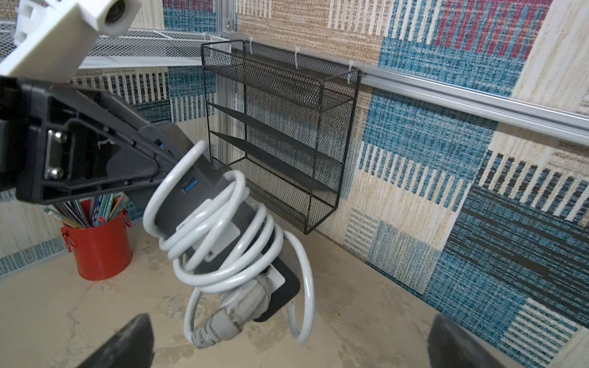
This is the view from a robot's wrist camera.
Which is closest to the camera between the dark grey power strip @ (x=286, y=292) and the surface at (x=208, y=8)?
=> The dark grey power strip @ (x=286, y=292)
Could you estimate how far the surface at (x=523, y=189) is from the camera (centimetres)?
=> 45cm
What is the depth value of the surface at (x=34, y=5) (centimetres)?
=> 18cm
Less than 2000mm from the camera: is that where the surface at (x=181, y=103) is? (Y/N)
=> Y
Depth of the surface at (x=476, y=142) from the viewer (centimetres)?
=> 47cm
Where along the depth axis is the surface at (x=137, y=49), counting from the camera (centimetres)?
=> 58cm
